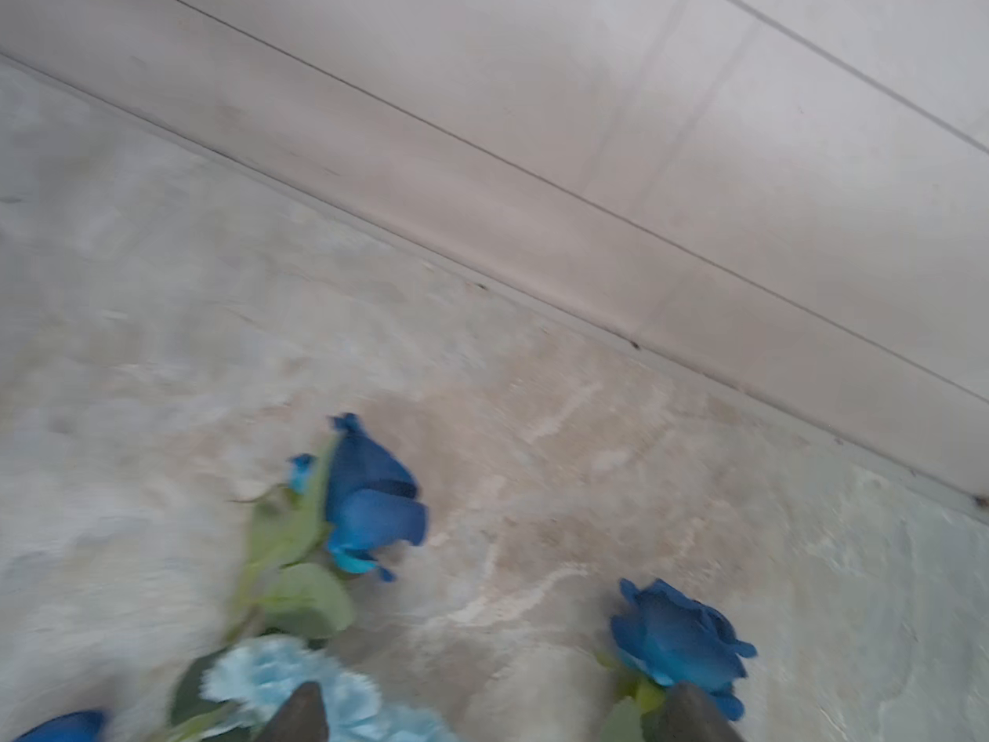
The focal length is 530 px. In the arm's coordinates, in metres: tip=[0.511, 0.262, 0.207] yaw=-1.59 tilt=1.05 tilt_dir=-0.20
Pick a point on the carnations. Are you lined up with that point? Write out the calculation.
Carnations: pixel (349, 711)
Spot straight below the gripper: (390, 725)
Offset right in the image ≈ -0.018 m
Offset up in the image ≈ 0.004 m
Image right, in the arm's axes = (cos(yaw), sin(yaw)) = (cos(-1.59), sin(-1.59)) = (-0.019, -1.000)
Image up, in the arm's axes = (-sin(yaw), cos(yaw)) = (1.000, -0.019)
Move = offset right × image right + offset up × image up = -0.018 × (-0.019, -1.000) + 0.004 × (1.000, -0.019) = (0.004, 0.018) m
Goal = tip + move = (0.511, 0.262) + (0.004, 0.018) = (0.515, 0.280) m
Length of the move = √(0.004² + 0.018²) = 0.018 m
Lined up (within 0.02 m)? 0.018 < 0.02, so yes
